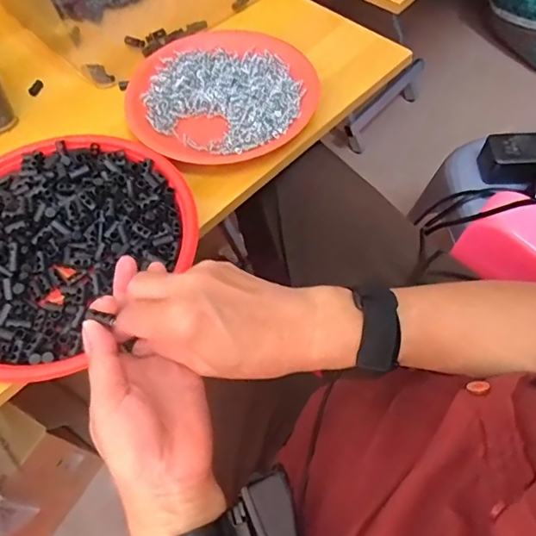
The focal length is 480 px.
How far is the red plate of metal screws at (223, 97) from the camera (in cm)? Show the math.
Endpoints: (124, 97), (318, 97)
Physical size ≈ 20.3 cm
Size in pixels = 318 − 124 = 194 px
Distance = focal length × physical size ÷ size in pixels = 480 × 20.3 ÷ 194 = 50.2 cm
